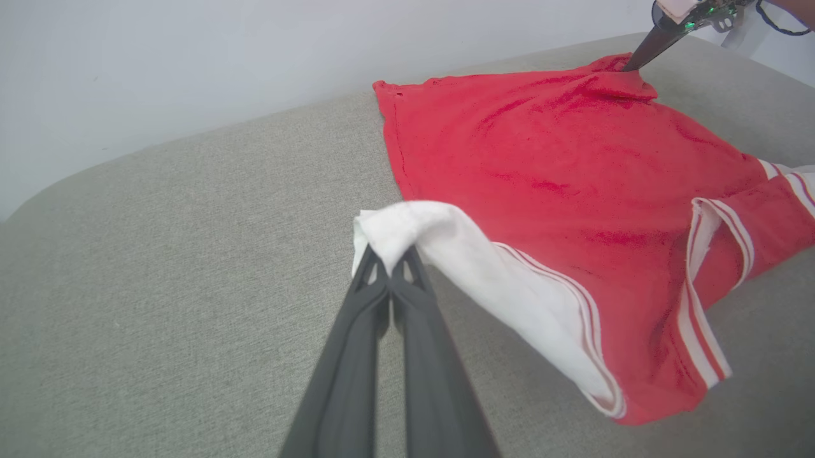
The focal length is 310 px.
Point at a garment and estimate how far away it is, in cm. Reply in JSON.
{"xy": [593, 180], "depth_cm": 29.1}
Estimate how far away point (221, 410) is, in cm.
18.7
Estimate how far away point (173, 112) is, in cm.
51.5
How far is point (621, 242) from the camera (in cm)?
25.0
